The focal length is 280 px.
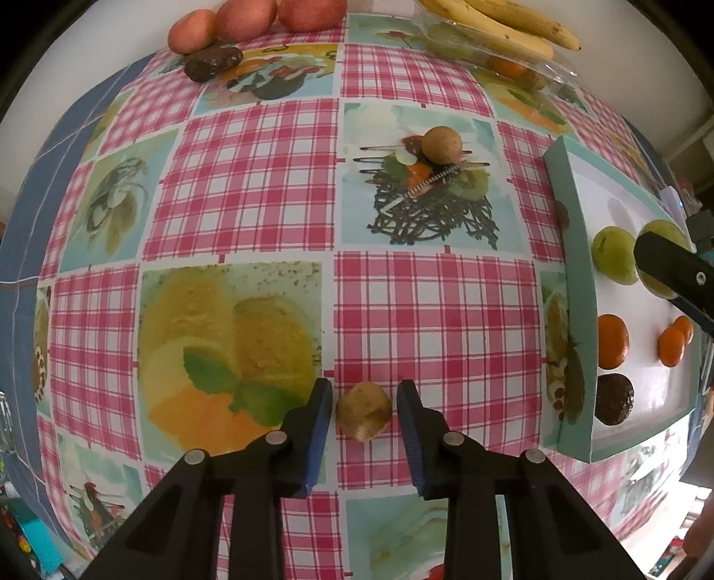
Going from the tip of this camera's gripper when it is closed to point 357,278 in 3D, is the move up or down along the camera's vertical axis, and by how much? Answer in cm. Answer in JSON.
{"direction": "up", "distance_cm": 5.3}

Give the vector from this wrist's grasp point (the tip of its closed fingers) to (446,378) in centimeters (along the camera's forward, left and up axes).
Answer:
(0.3, -4.4, 0.2)

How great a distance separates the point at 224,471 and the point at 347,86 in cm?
24.0

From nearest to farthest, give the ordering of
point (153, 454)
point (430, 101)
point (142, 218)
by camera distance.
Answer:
1. point (153, 454)
2. point (142, 218)
3. point (430, 101)

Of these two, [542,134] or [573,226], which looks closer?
[573,226]

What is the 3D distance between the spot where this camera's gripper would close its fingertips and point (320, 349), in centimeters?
2.6

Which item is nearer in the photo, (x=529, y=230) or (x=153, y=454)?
(x=153, y=454)

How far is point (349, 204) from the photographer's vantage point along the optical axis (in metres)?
0.144

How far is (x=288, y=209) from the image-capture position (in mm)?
141

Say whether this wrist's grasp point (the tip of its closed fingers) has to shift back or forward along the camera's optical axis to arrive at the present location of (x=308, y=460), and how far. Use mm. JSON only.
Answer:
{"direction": "back", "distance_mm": 64}

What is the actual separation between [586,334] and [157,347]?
0.248m

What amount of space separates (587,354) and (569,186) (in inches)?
4.39

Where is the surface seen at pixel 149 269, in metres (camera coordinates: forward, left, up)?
(0.128, 0.129, 0.027)

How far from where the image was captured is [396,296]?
0.138 meters

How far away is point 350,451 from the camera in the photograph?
124 mm

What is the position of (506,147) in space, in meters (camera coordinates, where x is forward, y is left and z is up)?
(0.161, -0.112, 0.128)

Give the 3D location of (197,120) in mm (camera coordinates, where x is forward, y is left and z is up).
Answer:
(146, 129, 152)

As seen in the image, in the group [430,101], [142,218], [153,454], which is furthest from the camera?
[430,101]

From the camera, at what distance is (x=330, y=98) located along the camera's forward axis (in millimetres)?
154

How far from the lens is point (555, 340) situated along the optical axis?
14.3 centimetres

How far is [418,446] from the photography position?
0.074m

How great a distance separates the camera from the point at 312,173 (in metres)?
0.145

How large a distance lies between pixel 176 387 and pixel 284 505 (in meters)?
0.086

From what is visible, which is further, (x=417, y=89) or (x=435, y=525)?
(x=417, y=89)

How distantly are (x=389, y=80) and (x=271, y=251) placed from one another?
6.77 inches

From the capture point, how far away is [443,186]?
0.496ft

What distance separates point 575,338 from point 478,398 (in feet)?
0.252
